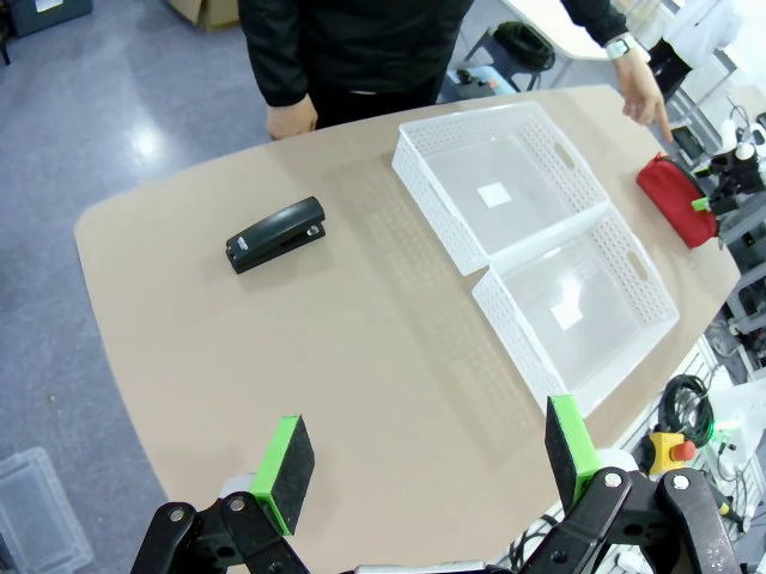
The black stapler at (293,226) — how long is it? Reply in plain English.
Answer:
The longest side of the black stapler at (293,226) is approximately 11.6cm.
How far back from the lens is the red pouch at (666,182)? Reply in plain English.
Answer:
The camera's distance to the red pouch at (666,182) comes out to 73.8cm.
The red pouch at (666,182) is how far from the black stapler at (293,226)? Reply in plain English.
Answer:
distance from the black stapler at (293,226) to the red pouch at (666,182) is roughly 74.2cm
